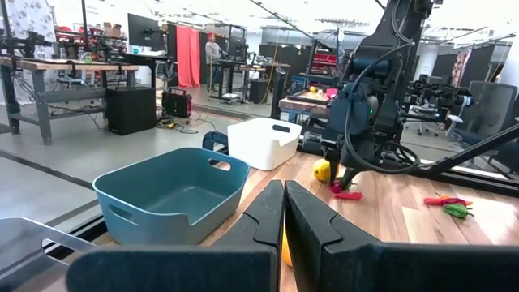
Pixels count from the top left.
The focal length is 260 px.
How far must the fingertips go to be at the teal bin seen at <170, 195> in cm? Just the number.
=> 38.9
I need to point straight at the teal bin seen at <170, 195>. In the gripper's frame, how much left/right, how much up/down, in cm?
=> left by 16.8, down by 17.7
